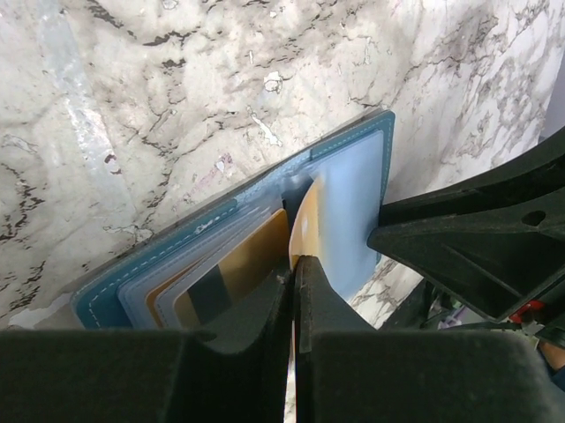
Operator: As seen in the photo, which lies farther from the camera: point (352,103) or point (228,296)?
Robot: Point (352,103) is farther.
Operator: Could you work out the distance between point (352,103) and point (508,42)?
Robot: Somewhere around 220 mm.
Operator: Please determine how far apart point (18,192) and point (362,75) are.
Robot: approx 137 mm
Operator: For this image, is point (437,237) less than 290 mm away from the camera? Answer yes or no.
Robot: Yes.
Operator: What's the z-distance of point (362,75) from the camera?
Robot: Around 171 mm.
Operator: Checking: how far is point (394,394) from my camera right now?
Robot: Roughly 30 mm.
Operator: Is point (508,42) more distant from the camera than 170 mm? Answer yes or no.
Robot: Yes.
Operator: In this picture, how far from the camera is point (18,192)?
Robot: Roughly 92 mm from the viewpoint.
